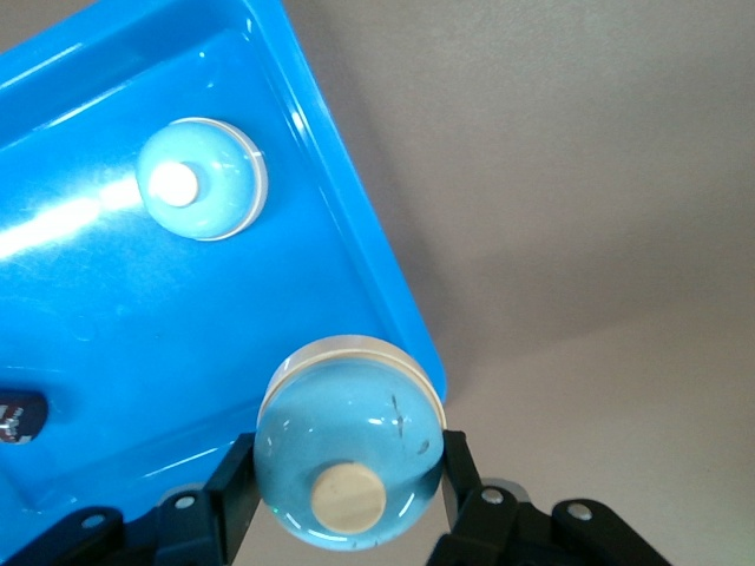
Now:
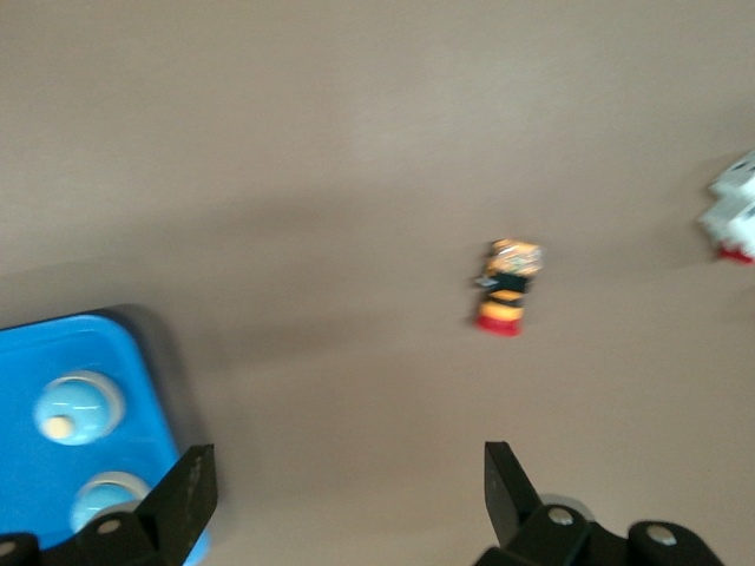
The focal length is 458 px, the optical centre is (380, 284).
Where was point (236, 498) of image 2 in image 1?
[464, 320]
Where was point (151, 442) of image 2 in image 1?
[316, 240]
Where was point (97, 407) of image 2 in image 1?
[229, 152]
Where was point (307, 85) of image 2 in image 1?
out of view
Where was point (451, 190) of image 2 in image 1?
out of view
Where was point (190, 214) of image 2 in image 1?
out of view
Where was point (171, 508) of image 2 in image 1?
on the gripper
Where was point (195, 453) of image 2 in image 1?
on the gripper
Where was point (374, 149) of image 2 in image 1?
out of view
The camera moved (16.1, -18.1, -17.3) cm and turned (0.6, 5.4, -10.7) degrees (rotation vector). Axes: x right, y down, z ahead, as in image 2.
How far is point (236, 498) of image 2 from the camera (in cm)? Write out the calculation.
In image 1: (464, 320)
Lens distortion: small
Corrected for the turn = (464, 320) rotated by (-0.6, -5.4, 10.7) degrees = (412, 335)
Disparity in x = 412 - 236 = 176 px
Pixels from centre = 412 - 380 = 32 px
Depth = (focal length * move right - pixels from centre * move ahead) / disparity = (458 * 16.1 - 32 * (-17.3)) / 176 = (7373.8 - (-553.6)) / 176 = 7927.4 / 176 = 45.0 cm
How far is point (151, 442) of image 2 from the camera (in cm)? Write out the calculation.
In image 1: (316, 240)
Lens distortion: small
Corrected for the turn = (316, 240) rotated by (-0.6, -5.4, 10.7) degrees = (281, 229)
Disparity in y = 229 - 442 = -213 px
Pixels from centre = 229 - 284 = -55 px
Depth = (focal length * move down - pixels from centre * move ahead) / disparity = (458 * (-18.1) - (-55) * (-17.3)) / (-213) = (-8289.8 - 951.5) / (-213) = -9241.3 / (-213) = 43.4 cm
